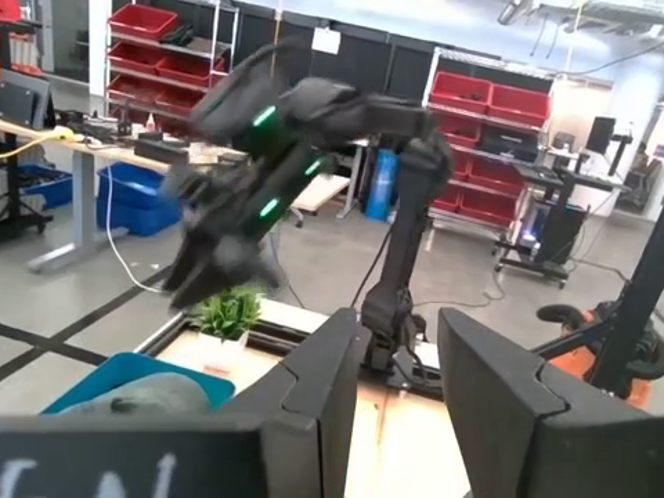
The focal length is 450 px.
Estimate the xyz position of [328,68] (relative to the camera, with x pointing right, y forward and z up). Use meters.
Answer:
(-0.031, 4.920, 1.976)

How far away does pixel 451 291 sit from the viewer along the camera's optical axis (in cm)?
345.1

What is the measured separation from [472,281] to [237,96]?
3.580 m

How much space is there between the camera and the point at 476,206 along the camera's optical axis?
459.7cm

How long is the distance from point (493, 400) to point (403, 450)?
2.153 ft

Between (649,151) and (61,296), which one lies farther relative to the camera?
(649,151)

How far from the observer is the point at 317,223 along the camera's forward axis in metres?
4.452

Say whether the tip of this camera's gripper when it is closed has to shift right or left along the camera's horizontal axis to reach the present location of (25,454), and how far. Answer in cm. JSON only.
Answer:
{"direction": "left", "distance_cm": 4.0}

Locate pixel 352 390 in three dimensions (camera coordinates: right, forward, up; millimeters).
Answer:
(4, 93, -29)

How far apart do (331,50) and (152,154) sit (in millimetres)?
3223

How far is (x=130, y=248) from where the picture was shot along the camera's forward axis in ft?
10.562

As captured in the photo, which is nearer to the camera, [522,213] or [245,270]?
[245,270]

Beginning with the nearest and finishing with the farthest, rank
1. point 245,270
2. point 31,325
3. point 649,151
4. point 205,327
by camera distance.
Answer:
point 245,270, point 205,327, point 31,325, point 649,151

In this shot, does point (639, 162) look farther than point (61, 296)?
Yes

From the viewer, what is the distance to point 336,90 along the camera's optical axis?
459 millimetres

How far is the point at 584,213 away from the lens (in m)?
3.863

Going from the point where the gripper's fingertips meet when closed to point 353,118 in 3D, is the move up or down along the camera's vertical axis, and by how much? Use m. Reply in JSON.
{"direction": "up", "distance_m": 0.150}

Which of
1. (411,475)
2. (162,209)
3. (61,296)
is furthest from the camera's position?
(162,209)

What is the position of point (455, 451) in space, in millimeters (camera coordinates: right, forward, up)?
(192, 676, -314)

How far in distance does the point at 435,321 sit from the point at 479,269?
51.59 inches

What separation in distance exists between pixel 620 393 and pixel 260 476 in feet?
2.812

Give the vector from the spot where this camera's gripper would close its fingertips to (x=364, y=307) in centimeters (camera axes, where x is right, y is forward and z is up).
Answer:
(4.0, 66.3, -8.1)

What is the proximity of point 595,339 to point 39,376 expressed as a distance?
208.5 centimetres

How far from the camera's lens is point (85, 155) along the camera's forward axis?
106.45 inches

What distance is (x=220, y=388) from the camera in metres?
0.634

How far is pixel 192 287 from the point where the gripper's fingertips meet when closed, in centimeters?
35.5

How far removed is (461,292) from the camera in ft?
11.337
